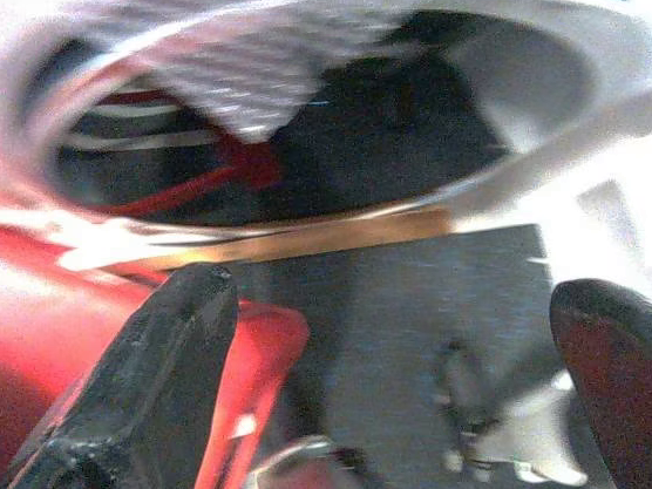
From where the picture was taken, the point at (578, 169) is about 52.2 cm away.
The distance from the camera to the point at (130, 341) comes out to 6.7 cm.
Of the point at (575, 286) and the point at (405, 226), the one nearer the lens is the point at (575, 286).
